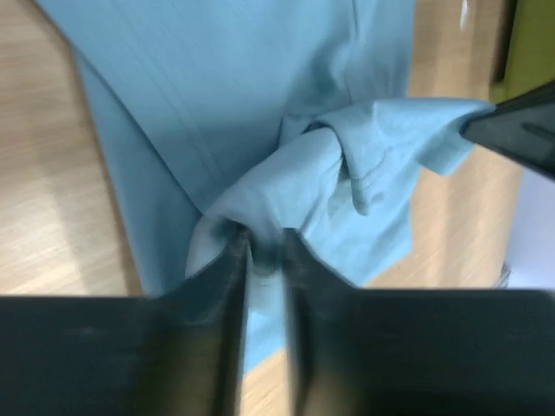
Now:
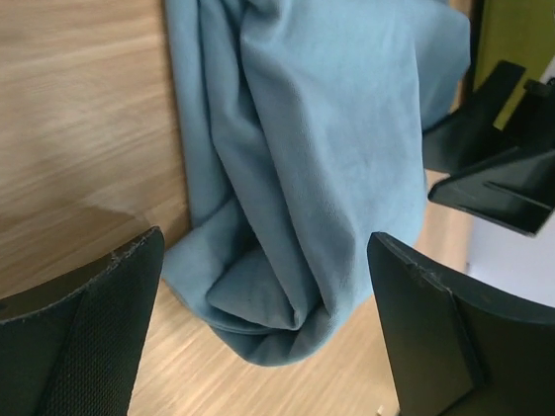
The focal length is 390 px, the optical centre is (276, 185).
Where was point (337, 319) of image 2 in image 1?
moved
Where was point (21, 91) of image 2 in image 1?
out of view
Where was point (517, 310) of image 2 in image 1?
on the gripper
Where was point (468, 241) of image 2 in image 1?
[506, 237]
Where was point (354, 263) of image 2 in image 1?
moved
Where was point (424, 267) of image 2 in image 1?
on the gripper
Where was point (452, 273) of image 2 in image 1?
on the gripper
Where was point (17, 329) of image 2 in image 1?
on the gripper
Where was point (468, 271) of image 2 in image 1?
[506, 273]
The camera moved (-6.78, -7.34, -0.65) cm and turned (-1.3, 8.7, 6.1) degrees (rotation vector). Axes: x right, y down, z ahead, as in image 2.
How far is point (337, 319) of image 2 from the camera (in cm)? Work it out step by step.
In image 1: it moved, so can't triangulate
Depth ~ 14.8 cm
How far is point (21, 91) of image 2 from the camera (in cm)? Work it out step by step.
In image 1: out of view, so can't triangulate
Depth ~ 10.7 cm
